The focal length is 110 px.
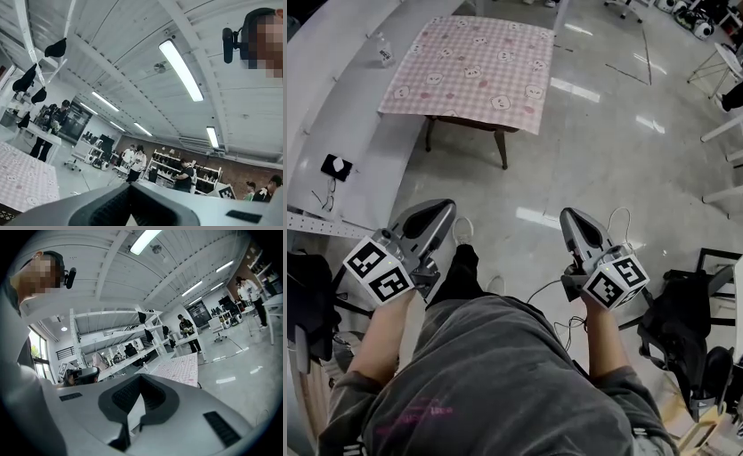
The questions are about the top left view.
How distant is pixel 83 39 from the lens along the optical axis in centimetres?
212.7

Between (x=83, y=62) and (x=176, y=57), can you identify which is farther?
(x=83, y=62)

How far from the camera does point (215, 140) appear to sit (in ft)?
8.936

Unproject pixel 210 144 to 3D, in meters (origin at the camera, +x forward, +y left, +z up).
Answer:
(3.533, -2.505, -1.081)

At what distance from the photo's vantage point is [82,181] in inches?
81.92

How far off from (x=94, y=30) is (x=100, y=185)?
12.109 feet

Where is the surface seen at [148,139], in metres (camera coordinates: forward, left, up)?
(4.599, -0.322, -1.126)

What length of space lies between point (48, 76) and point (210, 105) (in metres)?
5.934

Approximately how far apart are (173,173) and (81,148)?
3368 millimetres

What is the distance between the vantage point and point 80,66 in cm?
314.4

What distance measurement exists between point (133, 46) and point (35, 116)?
465.2cm

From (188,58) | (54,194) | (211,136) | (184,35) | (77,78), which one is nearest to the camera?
(54,194)

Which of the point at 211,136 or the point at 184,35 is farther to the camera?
the point at 211,136

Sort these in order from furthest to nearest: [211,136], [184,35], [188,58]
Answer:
[211,136], [188,58], [184,35]

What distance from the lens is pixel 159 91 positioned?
2776 millimetres

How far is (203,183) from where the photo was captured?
2918 millimetres

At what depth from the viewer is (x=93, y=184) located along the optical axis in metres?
2.214

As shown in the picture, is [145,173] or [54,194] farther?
[145,173]

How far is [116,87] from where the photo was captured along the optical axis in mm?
3393

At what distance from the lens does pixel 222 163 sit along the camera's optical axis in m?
3.142

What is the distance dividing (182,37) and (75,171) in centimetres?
372.3

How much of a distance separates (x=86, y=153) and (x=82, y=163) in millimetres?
1125

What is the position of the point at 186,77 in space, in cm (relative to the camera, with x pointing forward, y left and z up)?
(162.6, -69.6, 55.2)
